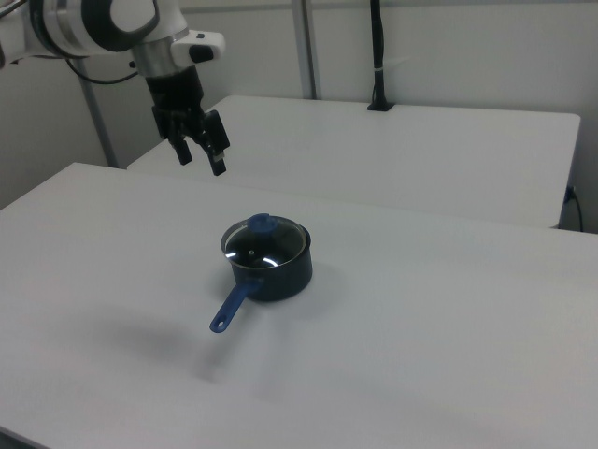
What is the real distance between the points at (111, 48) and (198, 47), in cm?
12.8
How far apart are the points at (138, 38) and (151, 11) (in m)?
0.038
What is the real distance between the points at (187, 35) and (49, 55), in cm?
18.5
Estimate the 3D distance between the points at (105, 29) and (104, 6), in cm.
2.6
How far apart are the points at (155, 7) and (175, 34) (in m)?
0.052
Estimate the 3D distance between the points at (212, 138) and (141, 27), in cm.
18.5
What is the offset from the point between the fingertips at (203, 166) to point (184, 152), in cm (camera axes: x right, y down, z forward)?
-3.4, -2.7, 1.9
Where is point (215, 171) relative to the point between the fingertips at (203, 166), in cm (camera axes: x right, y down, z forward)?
2.6, 1.2, -4.2
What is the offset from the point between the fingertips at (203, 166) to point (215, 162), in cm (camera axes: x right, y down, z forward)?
2.7, -0.2, -4.9
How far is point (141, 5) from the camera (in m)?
0.706
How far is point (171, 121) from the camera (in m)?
0.871
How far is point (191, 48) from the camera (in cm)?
78.5
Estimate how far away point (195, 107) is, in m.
0.838
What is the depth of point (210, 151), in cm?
85.4
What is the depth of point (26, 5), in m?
0.711
